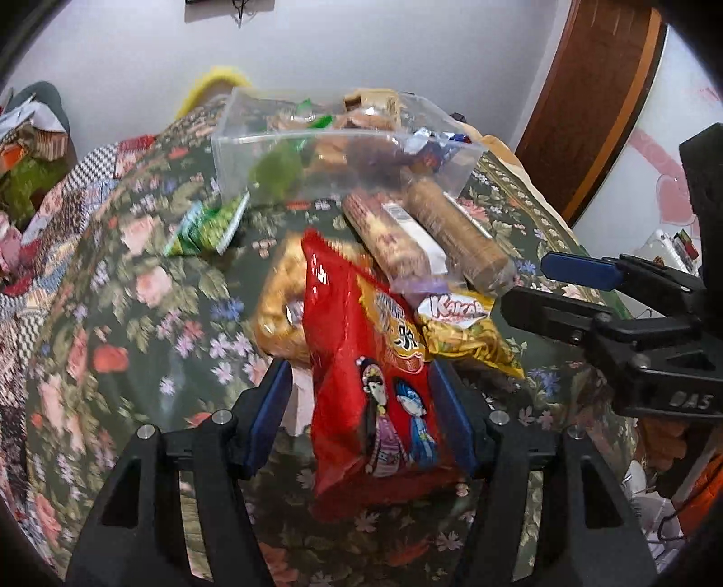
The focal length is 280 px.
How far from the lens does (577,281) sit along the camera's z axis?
13.8 centimetres

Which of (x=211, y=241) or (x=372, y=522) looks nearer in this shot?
(x=372, y=522)

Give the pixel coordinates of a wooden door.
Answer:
[588, 90]

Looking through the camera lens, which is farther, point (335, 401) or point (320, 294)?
point (320, 294)

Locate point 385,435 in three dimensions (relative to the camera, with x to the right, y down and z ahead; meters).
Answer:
(0.007, 0.041, 0.072)

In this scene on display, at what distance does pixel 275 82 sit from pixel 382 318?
144.4 centimetres

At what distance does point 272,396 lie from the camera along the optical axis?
8.7 cm

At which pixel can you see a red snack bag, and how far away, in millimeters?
(375, 375), 83 millimeters

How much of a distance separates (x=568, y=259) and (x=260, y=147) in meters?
0.227

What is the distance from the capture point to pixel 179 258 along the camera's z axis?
0.189 m

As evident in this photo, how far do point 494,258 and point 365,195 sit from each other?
0.376 feet

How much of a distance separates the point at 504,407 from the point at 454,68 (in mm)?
1843

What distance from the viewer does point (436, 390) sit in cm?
9.7

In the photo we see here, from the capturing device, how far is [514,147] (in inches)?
71.64

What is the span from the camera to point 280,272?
151 millimetres

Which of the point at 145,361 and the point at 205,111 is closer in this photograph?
the point at 145,361

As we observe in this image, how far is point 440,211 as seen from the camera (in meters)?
0.206

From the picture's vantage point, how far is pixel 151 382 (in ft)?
0.417

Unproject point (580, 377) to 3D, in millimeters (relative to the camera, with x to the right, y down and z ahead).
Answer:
(143, 56, 134)
